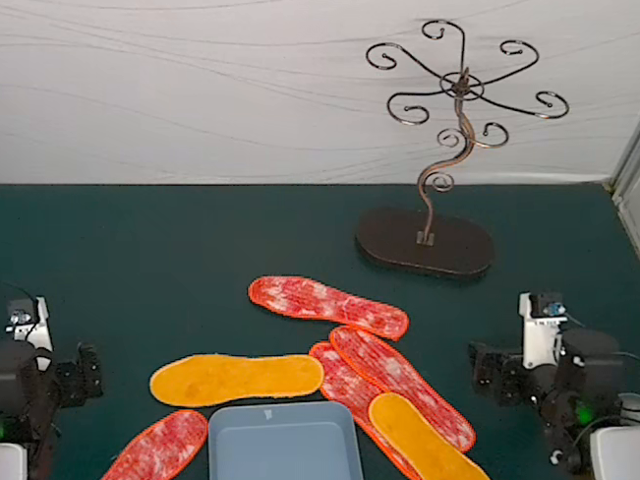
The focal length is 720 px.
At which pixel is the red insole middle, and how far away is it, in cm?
(390, 373), 100.2 cm
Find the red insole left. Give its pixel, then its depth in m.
(175, 440), 0.939 m
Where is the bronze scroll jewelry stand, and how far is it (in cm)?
(409, 237), 115.4 cm
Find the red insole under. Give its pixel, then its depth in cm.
(338, 385), 99.5 cm
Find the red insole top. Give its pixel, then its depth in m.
(283, 295), 1.092 m
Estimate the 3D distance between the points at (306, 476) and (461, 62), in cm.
57.7
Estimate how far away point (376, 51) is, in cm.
93.7
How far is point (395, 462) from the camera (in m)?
0.924
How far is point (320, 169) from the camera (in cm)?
125.3
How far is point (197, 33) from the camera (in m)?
1.039
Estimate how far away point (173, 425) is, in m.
0.954
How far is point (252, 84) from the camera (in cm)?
113.9
